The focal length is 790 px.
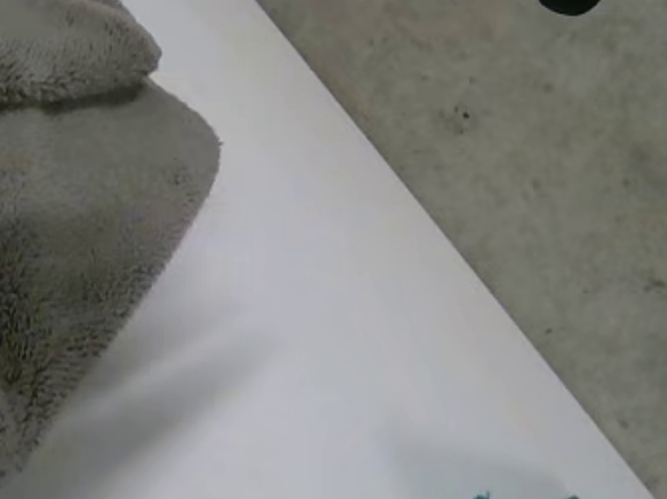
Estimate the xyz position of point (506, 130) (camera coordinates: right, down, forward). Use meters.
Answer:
(0.141, -0.099, 0.685)

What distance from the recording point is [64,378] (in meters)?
0.221

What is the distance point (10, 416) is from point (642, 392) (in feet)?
2.019

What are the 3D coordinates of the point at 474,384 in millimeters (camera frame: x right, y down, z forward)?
(90, 88, 531)

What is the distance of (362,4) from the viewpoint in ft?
2.313

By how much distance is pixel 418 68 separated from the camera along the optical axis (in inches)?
27.53

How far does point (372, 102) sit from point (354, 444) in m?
0.419

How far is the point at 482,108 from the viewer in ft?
2.256

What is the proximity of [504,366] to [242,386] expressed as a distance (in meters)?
0.328

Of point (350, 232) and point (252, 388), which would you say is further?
point (350, 232)

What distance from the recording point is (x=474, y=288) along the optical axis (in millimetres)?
676

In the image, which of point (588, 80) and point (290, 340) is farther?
point (588, 80)

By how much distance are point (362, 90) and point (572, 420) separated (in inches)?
12.85

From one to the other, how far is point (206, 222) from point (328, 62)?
1.252 feet

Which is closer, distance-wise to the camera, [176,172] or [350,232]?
[176,172]

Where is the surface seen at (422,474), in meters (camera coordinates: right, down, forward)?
(0.042, 0.109, 0.392)

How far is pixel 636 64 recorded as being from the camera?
0.646 metres

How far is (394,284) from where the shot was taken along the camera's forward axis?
1.743ft

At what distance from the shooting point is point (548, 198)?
0.683m

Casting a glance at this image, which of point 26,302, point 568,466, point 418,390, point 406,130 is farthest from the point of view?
point 406,130

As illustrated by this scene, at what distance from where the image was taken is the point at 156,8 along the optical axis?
1.667 ft

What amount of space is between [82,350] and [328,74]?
532mm

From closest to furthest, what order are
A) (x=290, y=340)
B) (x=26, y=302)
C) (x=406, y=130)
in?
(x=26, y=302) → (x=290, y=340) → (x=406, y=130)
